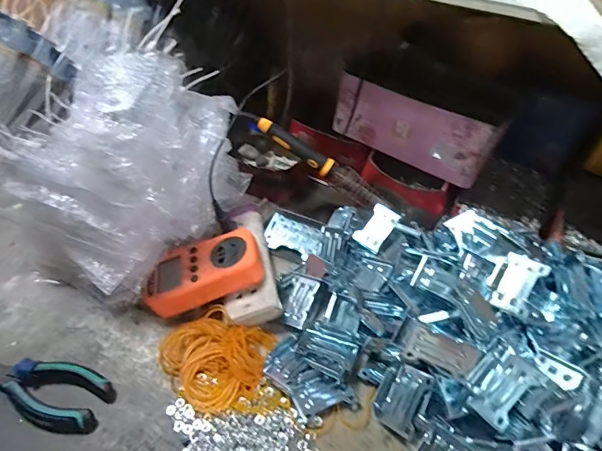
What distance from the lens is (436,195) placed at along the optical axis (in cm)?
53.0

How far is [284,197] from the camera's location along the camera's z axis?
592mm

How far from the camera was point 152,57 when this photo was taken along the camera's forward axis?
1.382 ft

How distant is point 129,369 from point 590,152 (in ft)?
2.071

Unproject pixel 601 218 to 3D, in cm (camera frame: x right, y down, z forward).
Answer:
(38.9, -0.9, 53.2)

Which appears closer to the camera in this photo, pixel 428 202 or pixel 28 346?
pixel 28 346

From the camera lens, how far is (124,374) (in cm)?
38.8

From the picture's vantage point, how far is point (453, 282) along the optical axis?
397mm

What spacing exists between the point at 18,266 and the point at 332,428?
40.2 centimetres

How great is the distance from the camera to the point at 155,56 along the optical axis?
1.398ft

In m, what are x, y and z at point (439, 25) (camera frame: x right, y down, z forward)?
(0.203, -0.294, 0.596)

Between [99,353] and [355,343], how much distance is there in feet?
0.856

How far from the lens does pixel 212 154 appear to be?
45.8 centimetres

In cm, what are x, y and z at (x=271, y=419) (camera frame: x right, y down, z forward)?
(-2.7, 17.7, 36.5)

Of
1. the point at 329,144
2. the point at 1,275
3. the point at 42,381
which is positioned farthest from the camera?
the point at 329,144

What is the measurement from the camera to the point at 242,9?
0.722 metres

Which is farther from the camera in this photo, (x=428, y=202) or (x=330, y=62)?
(x=330, y=62)

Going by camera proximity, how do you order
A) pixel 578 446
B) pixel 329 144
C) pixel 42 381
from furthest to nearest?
1. pixel 329 144
2. pixel 42 381
3. pixel 578 446

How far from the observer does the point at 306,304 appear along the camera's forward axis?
0.448m

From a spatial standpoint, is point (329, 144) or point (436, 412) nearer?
point (436, 412)

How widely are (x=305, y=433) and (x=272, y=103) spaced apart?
0.478 metres

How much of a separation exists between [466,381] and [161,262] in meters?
0.328

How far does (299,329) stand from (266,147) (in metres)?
0.312
